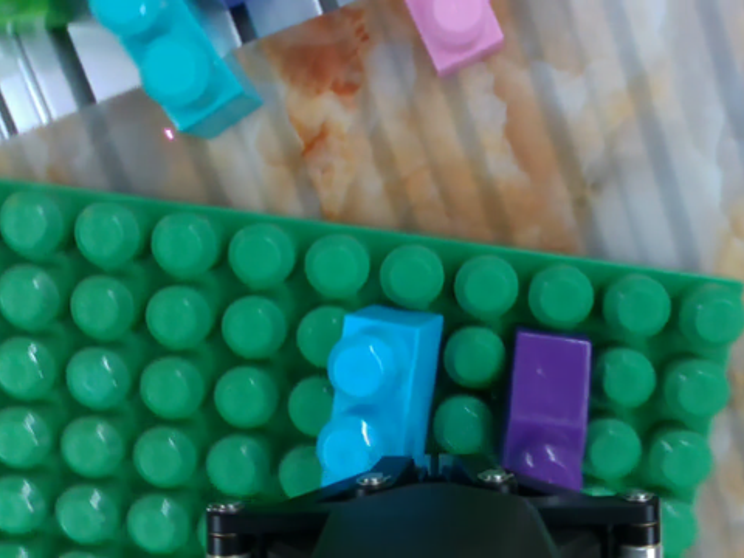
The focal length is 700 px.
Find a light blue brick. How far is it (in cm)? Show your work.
Position in the image: (194, 82)
Endpoints: (141, 77), (203, 33)
Span in pixels = sqrt((203 - 141)**2 + (77 - 33)**2) = 76 px
True span ~ 3.1 cm
Distance from the camera = focal length * true span / span in pixels = 700 * 3.1 / 76 = 28.6 cm
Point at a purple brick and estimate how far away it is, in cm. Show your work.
Position in the image: (549, 382)
Endpoints: (510, 405), (587, 414)
Span in pixels = sqrt((587 - 510)**2 + (414 - 405)**2) = 78 px
True span ~ 3.1 cm
Distance from the camera = focal length * true span / span in pixels = 700 * 3.1 / 78 = 27.8 cm
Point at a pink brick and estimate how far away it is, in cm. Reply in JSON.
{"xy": [456, 47], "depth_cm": 29.6}
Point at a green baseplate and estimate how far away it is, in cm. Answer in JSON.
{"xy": [140, 315], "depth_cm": 30.6}
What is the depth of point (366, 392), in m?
0.253
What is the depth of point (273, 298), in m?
0.306
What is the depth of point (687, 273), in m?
0.309
